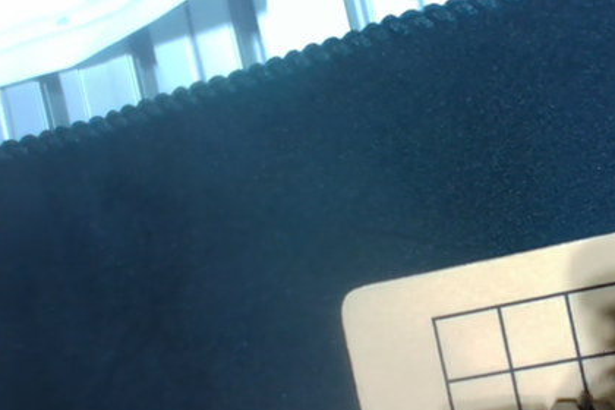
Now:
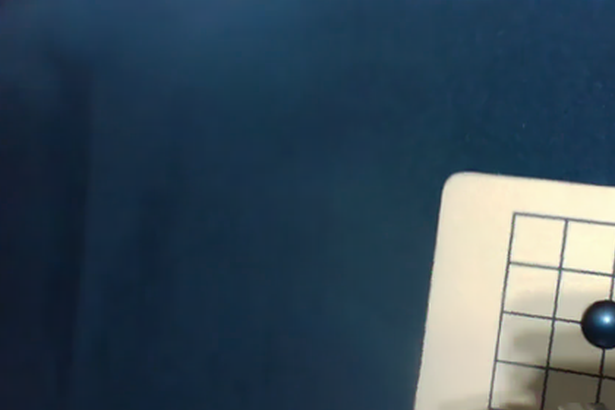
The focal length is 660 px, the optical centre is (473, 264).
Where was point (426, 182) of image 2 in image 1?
[320, 314]
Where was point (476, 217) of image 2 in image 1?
[389, 336]
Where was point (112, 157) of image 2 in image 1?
out of view
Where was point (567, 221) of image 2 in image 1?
[499, 309]
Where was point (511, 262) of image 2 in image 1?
[450, 380]
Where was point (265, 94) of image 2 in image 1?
[105, 266]
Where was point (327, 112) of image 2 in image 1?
[178, 264]
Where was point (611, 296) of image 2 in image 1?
[584, 385]
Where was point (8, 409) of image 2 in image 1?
out of view
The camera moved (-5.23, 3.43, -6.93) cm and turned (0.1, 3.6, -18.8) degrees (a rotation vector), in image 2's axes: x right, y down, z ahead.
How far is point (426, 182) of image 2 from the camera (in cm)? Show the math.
Same point in image 1: (320, 314)
Lens distortion: small
Corrected for the turn = (320, 314) rotated by (-0.1, -3.6, 18.8) degrees = (268, 256)
Disparity in x = 268 - 426 = -158 px
Pixels from centre = 268 - 473 = -205 px
Depth = (focal length · move right - pixels from centre · move ahead) / disparity = (660 · (-5.23) - (-205) · (-6.93)) / (-158) = (-3451.8 - 1420.65) / (-158) = -4872.45 / (-158) = 30.8 cm
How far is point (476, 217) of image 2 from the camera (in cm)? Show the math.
Same point in image 1: (389, 336)
Lens distortion: small
Corrected for the turn = (389, 336) rotated by (-0.1, -3.6, 18.8) degrees = (328, 300)
Disparity in x = 328 - 476 = -148 px
Pixels from centre = 328 - 473 = -145 px
Depth = (focal length · move right - pixels from centre · move ahead) / disparity = (660 · (-5.23) - (-145) · (-6.93)) / (-148) = (-3451.8 - 1004.85) / (-148) = -4456.65 / (-148) = 30.1 cm
